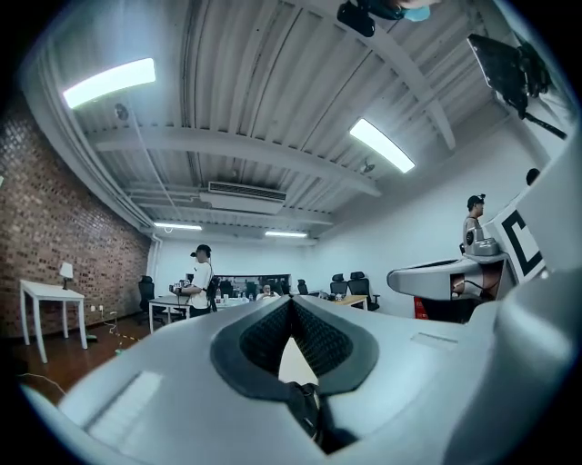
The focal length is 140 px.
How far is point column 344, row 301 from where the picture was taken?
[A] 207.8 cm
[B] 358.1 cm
A
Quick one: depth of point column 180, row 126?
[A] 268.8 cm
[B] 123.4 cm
B
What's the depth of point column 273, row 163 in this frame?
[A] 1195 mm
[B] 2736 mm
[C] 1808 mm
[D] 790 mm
C
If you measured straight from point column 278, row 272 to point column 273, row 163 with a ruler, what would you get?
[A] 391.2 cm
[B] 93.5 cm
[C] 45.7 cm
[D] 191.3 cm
A
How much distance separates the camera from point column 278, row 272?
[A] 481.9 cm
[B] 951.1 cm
A
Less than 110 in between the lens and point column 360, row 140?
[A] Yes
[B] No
A
